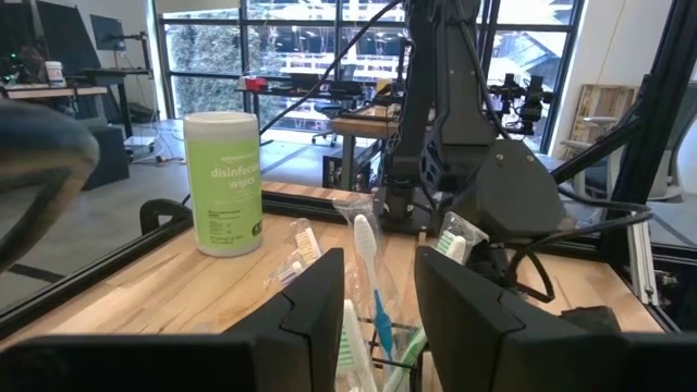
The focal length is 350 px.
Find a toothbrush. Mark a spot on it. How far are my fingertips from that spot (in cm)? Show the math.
Where the fingertips would meet: at (383, 261), depth ≈ 11.0 cm
Toothbrush: at (364, 237), depth ≈ 23.7 cm
Forward = object depth − fingertip depth = 23.7 − 11.0 = 12.7 cm
Right of the fingertips ≈ -0.1 cm
Down from the fingertips ≈ 0.7 cm
Total distance = √(forward² + right² + down²) = √(12.7² + (-0.1)² + 0.7²) = 12.7 cm
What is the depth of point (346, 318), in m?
0.238
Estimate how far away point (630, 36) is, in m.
3.442
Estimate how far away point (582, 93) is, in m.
3.705
